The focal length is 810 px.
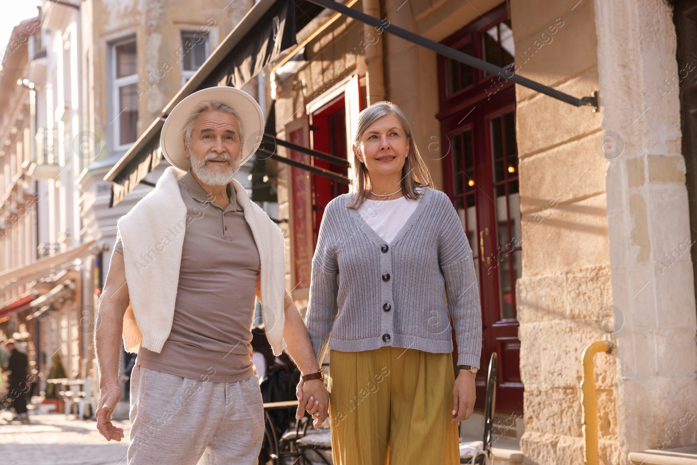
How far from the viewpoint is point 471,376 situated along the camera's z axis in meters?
3.00

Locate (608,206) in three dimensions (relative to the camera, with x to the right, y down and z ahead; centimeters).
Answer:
(155, -16, 482)

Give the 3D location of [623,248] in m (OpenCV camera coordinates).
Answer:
(1.59, 0.09, 4.70)

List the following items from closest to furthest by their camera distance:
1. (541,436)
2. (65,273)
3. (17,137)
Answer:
(541,436) < (65,273) < (17,137)

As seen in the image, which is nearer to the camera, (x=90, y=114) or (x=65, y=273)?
(x=90, y=114)

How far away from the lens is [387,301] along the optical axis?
3021 mm

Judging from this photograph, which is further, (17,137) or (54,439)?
(17,137)

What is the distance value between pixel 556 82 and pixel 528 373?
6.49 ft

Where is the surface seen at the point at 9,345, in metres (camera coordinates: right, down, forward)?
(-7.75, 2.59, 18.50)

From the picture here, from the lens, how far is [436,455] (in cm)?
289

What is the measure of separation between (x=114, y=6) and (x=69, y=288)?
31.0 ft

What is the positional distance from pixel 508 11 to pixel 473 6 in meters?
0.57

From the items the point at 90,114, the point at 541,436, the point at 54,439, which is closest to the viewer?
the point at 541,436

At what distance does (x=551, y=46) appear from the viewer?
545 cm

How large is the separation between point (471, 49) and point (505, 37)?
459 millimetres

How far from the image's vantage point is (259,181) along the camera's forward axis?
39.5 feet

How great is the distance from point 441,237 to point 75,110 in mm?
19552

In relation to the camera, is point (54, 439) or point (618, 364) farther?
point (54, 439)

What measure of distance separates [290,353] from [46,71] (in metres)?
28.0

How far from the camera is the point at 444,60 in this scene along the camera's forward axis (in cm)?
750

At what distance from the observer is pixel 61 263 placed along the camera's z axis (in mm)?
19141

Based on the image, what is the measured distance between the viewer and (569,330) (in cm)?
516

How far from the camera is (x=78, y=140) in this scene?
2062 cm
